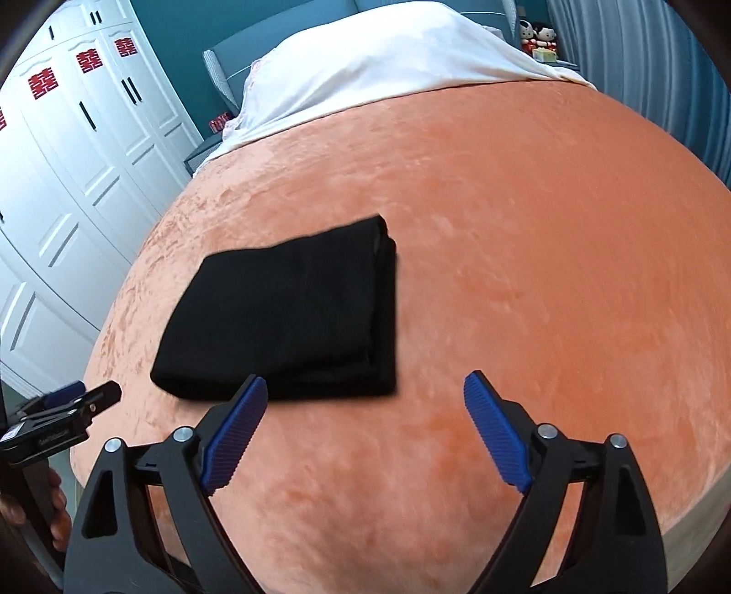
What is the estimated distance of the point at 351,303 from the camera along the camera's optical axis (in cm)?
22.9

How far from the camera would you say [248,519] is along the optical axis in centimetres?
17.2

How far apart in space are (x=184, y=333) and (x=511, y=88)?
106.4cm

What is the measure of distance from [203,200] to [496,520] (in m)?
0.868

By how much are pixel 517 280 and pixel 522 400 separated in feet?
0.393

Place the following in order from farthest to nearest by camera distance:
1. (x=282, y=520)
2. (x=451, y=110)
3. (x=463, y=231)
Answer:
(x=451, y=110)
(x=463, y=231)
(x=282, y=520)

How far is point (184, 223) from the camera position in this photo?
613 millimetres

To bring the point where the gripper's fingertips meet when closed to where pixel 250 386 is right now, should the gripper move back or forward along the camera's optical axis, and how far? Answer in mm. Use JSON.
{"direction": "back", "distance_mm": 30}

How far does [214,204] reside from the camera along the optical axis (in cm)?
61.5

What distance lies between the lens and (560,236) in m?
0.262

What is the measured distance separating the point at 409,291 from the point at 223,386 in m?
0.202

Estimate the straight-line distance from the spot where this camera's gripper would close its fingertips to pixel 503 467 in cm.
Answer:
7.6

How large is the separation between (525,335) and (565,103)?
80.2 cm

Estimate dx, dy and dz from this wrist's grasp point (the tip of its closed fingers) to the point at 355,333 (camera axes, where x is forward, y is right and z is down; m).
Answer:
(0.080, -0.007, -0.010)

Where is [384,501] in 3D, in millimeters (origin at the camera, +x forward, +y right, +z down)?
(166, 15, 150)

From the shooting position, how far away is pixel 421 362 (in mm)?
232

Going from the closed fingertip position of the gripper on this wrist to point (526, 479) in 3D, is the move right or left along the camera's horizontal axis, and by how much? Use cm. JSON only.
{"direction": "right", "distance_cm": 4.2}

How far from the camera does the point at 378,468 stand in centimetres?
18.4

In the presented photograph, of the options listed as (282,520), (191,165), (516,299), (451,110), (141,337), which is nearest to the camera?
(282,520)

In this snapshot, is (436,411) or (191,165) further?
(191,165)

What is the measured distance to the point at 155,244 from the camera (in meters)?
0.609

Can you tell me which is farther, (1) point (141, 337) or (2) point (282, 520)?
(1) point (141, 337)

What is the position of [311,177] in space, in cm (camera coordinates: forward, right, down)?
(51.3, -10.2, -23.4)

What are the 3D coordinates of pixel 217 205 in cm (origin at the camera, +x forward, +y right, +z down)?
(60.2, -36.0, -22.6)

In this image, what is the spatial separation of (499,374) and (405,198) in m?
0.272

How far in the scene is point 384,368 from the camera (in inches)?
8.32

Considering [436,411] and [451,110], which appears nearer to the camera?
[436,411]
